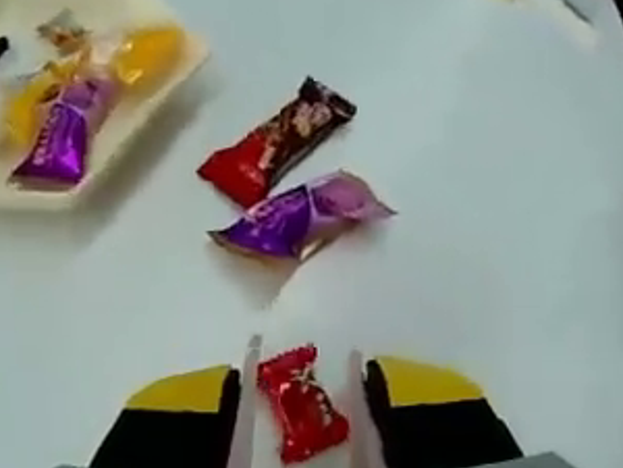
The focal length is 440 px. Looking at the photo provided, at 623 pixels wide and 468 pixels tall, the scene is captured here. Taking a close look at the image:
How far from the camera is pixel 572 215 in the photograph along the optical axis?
26.4 centimetres

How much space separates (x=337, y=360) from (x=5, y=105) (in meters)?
0.20

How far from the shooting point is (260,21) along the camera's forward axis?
30.1cm

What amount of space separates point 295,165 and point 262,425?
0.439 ft

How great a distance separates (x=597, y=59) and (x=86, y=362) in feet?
1.92

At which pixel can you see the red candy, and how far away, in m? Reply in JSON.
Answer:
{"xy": [300, 402], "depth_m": 0.159}

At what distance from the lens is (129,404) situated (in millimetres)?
89

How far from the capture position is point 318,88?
250mm

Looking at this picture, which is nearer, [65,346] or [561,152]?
[65,346]

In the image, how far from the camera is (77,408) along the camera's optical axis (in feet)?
0.48

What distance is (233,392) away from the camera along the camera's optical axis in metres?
0.10

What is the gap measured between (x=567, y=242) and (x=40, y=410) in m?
0.30

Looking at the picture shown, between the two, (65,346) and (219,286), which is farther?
(219,286)

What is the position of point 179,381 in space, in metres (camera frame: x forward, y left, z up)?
(0.101, 0.032, -0.037)

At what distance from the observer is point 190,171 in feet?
0.71

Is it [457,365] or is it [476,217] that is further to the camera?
[476,217]

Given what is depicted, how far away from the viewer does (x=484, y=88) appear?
320 millimetres

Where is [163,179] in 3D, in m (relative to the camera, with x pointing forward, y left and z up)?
(0.209, 0.074, 0.026)
